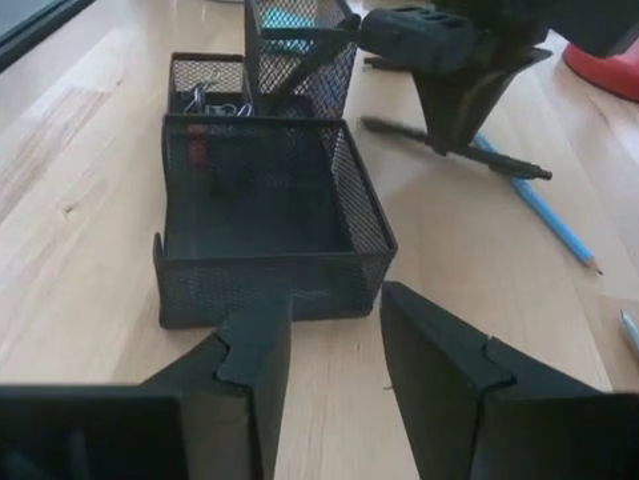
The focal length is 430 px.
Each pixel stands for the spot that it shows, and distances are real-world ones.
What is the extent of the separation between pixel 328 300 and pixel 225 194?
0.101 m

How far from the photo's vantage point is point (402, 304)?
91mm

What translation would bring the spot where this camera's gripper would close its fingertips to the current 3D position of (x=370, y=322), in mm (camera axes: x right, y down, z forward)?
(21, 23, 114)

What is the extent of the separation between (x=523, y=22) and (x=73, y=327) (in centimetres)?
28.3

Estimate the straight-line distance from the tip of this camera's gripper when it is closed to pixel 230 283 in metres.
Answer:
0.092

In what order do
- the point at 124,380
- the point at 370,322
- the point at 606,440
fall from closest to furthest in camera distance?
the point at 606,440, the point at 124,380, the point at 370,322

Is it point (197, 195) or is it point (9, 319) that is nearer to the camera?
point (9, 319)

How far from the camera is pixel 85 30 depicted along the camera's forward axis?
0.397m

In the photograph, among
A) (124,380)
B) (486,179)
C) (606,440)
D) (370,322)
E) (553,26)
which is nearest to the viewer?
(606,440)

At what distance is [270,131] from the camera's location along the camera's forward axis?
24.8cm

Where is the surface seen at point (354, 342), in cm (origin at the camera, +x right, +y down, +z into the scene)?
(1.7, 5.0, 21.4)

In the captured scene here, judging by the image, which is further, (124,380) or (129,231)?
(129,231)

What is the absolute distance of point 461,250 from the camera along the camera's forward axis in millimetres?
269

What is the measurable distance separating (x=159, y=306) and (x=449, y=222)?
18.4 cm

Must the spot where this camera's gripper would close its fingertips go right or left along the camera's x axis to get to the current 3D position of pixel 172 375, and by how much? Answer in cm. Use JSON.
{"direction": "left", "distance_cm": 2.6}

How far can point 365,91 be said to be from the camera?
389 mm

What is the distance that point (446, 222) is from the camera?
28.5cm

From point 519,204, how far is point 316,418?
212 millimetres

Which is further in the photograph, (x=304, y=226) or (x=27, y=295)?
(x=304, y=226)

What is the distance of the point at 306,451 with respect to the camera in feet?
0.577

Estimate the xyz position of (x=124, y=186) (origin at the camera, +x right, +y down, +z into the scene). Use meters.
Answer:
(-0.121, -0.033, 0.264)

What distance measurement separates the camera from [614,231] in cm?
30.4

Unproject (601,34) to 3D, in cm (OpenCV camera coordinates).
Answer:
(14.6, -10.7, 23.4)

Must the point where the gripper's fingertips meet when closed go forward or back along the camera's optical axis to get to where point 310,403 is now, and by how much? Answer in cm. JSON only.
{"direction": "forward", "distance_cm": 8.0}

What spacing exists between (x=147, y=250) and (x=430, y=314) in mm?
186

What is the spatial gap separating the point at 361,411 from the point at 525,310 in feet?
0.377

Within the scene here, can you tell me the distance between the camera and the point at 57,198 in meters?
0.248
